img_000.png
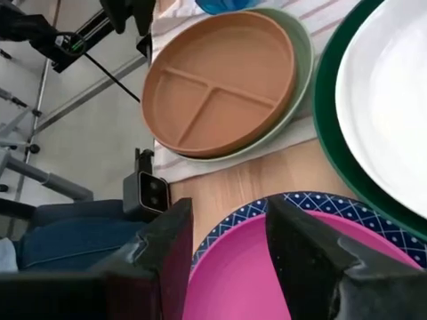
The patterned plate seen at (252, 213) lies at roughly 255 mm from the camera.
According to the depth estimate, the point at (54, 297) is 34 mm from the camera.
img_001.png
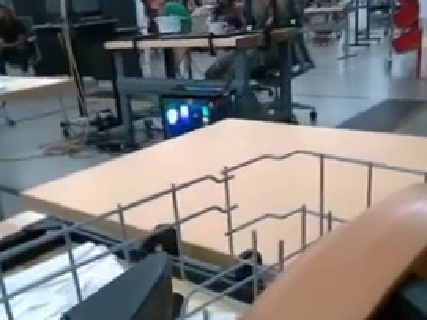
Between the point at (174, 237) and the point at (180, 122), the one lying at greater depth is the point at (180, 122).
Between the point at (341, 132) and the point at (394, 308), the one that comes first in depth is the point at (394, 308).
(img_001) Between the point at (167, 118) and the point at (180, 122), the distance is 93 mm.
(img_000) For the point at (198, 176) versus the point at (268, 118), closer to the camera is the point at (268, 118).
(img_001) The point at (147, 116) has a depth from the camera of 4225 mm.
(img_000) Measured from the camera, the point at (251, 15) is 329 mm away.
